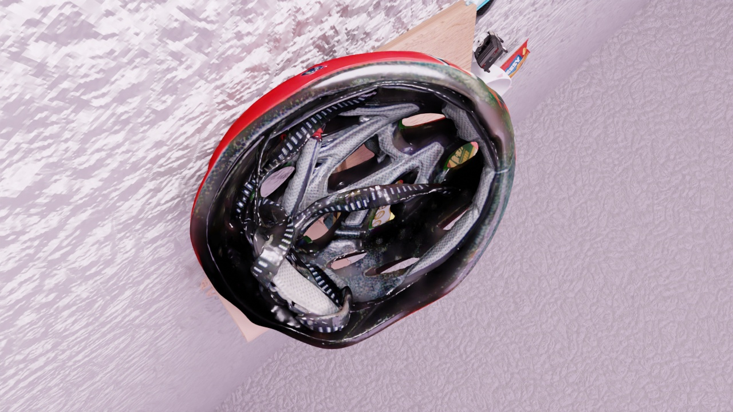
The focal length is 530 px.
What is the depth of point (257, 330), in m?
0.644
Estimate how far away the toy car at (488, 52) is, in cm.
73.9
